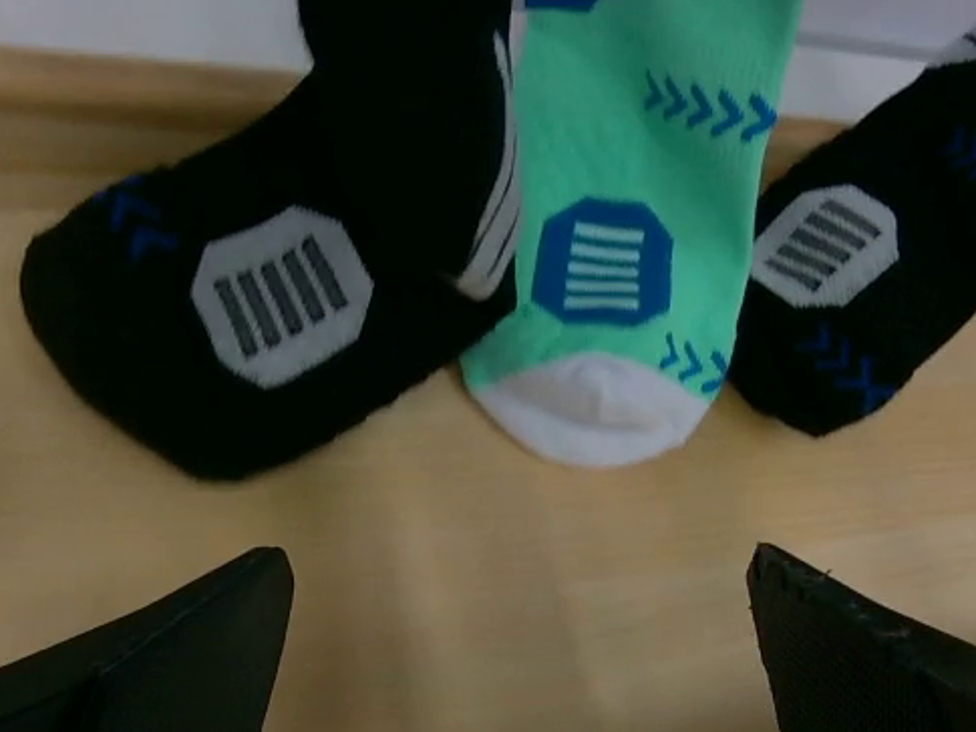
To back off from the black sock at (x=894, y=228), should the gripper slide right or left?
left
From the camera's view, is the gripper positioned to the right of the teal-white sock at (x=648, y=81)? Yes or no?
no
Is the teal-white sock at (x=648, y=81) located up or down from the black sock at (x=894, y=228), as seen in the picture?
up
